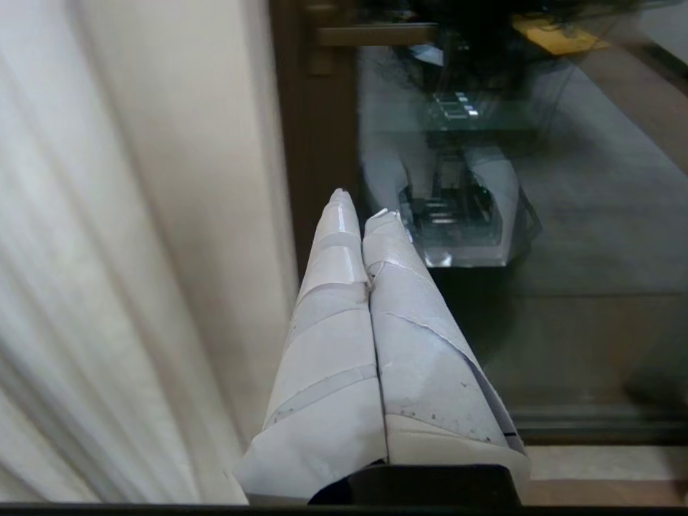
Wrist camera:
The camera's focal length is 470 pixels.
Comparing the spot at pixel [64, 260] with the spot at pixel [53, 364], the object at greater depth is the spot at pixel [53, 364].
The distance between the lens and the spot at pixel [66, 141] is 41.9 centimetres.
Seen from the camera, the spot at pixel [110, 136] lies at a depth of 44.0 centimetres.
Relative to the camera, the spot at pixel [215, 78] sits at a depth of 45.2 centimetres.
The camera sees the spot at pixel [631, 470] at a depth of 108.0 centimetres.
The spot at pixel [451, 46] appears at a camera distance of 55.2 centimetres.
